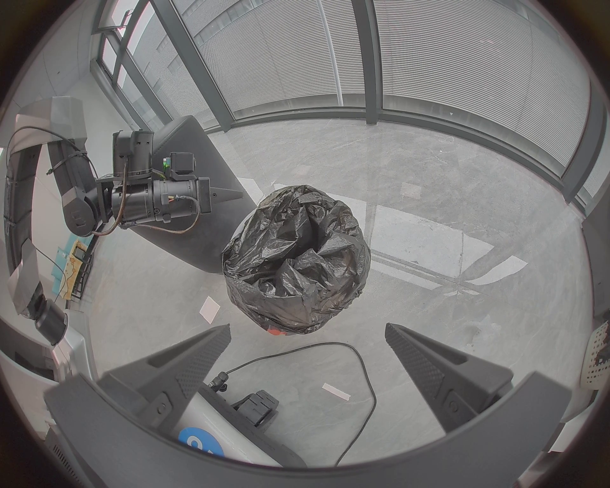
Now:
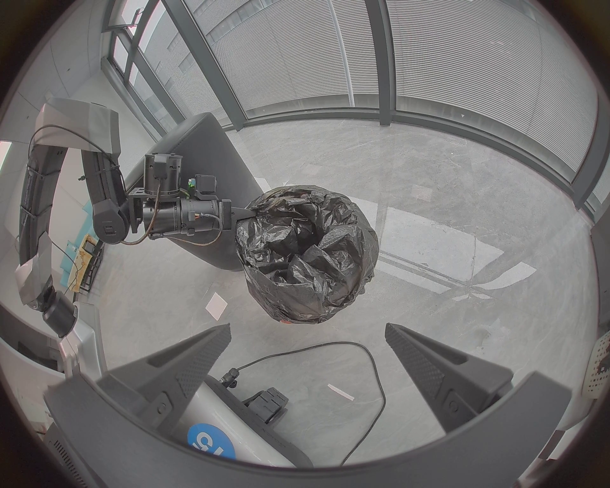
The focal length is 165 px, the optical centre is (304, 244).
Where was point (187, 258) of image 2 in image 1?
[175, 261]
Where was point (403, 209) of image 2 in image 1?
[389, 207]
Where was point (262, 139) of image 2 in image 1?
[250, 140]
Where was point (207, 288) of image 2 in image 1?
[195, 292]
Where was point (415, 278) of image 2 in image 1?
[402, 276]
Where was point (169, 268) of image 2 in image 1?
[158, 272]
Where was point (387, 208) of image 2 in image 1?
[374, 206]
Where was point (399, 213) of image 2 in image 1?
[385, 211]
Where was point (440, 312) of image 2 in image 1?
[428, 310]
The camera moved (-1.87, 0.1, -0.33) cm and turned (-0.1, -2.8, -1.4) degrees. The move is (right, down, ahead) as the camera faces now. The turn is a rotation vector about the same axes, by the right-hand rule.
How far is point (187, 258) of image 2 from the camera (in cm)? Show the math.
In image 1: (175, 261)
Lens distortion: too large to triangulate
Depth by eye ≈ 72.3 cm
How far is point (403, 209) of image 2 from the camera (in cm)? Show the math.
In image 1: (389, 207)
Lens distortion: too large to triangulate
Depth by eye ≈ 50.7 cm
